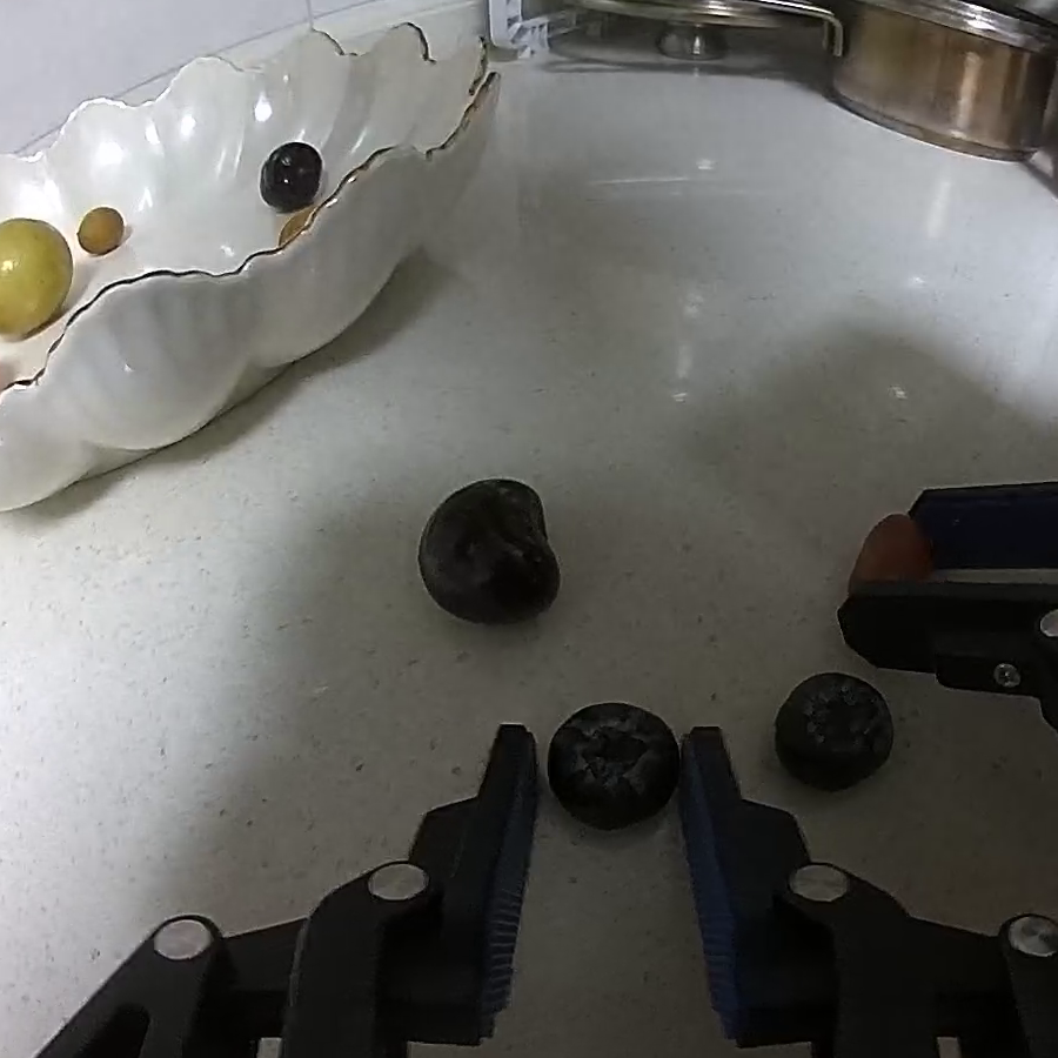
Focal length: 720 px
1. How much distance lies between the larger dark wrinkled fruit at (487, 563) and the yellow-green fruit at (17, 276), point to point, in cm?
Around 23.1 cm.
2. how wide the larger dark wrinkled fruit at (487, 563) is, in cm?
Around 2.5 cm across.
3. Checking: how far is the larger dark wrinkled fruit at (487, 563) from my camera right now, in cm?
13.3 cm, roughly.
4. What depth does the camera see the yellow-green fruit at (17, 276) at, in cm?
Roughly 18.7 cm.
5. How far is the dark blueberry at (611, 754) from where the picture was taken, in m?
I'd estimate 0.117 m.
